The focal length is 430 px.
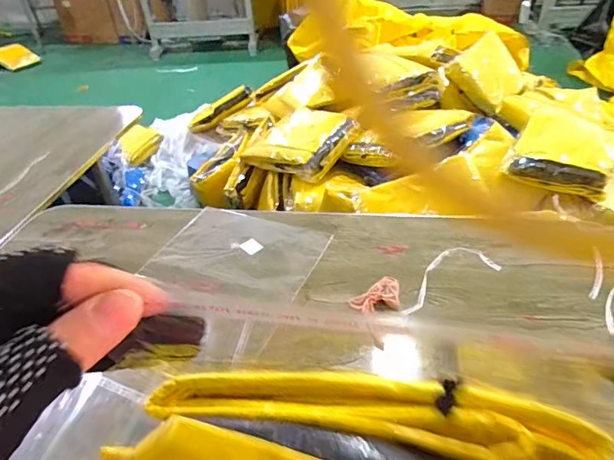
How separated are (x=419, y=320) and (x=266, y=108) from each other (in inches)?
51.54

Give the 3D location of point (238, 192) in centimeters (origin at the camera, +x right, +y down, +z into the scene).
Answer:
(-22.5, -12.4, 143.6)

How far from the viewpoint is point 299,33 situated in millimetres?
2568

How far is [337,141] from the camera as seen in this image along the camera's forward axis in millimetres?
1266

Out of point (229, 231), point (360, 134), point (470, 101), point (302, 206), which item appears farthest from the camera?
point (470, 101)

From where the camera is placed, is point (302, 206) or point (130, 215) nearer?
point (130, 215)

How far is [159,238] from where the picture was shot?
889 mm

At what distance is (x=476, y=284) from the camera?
742mm

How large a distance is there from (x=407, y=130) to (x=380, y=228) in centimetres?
53.1

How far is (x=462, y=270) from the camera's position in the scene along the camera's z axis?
0.755 metres

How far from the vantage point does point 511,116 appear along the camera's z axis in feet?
4.445

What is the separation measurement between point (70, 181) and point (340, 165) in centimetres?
73.0

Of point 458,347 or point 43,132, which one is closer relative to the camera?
point 458,347

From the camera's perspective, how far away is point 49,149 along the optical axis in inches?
50.24

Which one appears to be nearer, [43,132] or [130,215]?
[130,215]

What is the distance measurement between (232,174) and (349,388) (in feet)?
4.252

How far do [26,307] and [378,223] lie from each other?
0.754 metres

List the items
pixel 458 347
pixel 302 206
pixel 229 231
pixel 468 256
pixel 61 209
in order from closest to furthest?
1. pixel 458 347
2. pixel 468 256
3. pixel 229 231
4. pixel 61 209
5. pixel 302 206

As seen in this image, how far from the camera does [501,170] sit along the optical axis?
113.1 centimetres

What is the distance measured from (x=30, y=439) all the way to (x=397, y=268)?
582mm

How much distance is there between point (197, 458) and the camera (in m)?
0.189

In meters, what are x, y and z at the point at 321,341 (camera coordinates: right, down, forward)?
(0.022, 0.171, 0.665)

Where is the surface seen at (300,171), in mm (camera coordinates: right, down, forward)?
(-18, -170, 1257)
